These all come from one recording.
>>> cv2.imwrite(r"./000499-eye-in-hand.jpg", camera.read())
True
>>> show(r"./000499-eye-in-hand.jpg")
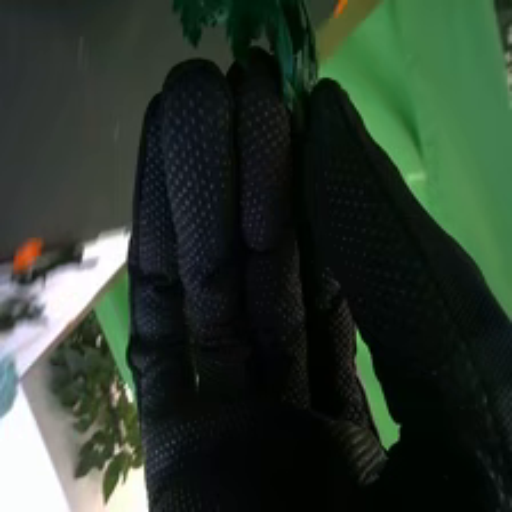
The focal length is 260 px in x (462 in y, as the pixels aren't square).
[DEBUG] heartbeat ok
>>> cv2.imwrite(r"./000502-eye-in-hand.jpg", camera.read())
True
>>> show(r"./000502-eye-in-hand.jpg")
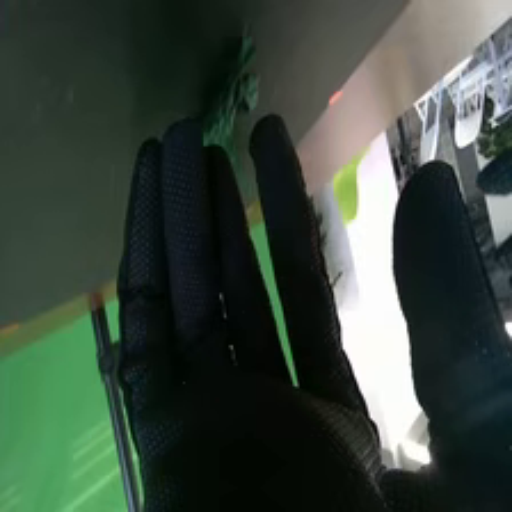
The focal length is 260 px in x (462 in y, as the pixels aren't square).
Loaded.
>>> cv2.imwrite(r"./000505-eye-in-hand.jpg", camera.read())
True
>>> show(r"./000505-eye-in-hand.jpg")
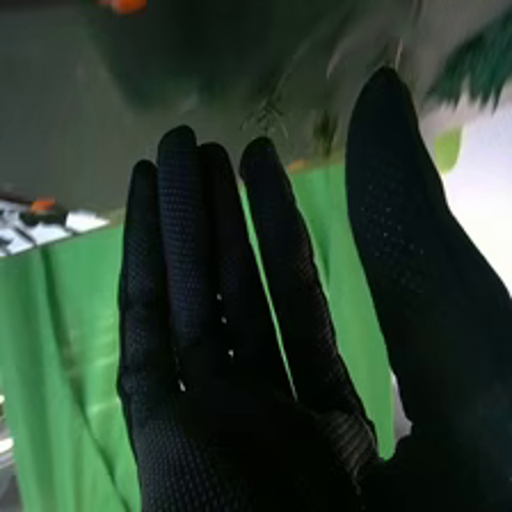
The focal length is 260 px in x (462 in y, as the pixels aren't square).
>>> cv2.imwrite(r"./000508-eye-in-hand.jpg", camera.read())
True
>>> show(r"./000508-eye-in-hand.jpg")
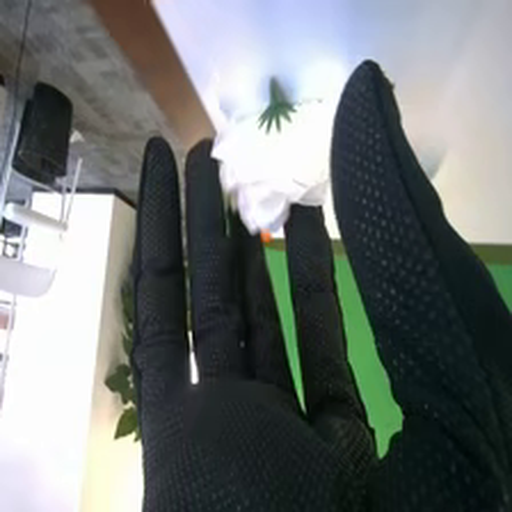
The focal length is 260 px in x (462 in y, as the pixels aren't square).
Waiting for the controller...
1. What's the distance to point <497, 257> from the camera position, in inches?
9.8
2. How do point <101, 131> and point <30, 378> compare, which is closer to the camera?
point <101, 131>
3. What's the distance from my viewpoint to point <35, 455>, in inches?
98.8
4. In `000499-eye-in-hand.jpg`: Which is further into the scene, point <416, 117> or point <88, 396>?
point <88, 396>
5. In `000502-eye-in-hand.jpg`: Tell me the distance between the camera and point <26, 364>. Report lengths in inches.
40.0
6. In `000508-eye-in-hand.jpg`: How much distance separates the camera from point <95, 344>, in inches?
101.7
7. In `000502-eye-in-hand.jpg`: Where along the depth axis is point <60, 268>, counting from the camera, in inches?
9.3
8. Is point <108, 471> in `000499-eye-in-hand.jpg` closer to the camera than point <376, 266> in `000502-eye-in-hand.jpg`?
Yes.
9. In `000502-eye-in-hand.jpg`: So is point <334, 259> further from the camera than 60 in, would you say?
Yes.
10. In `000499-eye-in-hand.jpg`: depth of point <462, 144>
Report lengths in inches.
44.5
